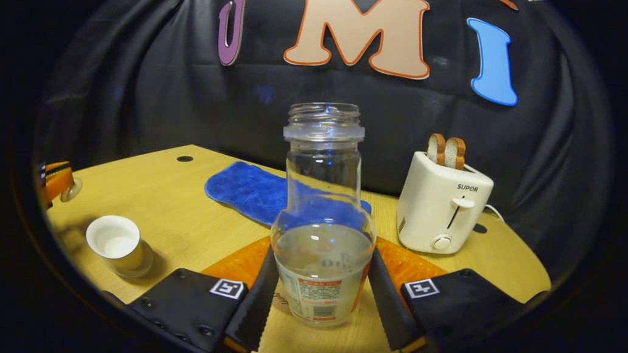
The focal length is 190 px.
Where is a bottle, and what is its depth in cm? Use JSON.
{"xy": [324, 235], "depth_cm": 9.2}
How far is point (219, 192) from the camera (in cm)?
36.5
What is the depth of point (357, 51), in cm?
42.4
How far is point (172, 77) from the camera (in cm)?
60.0
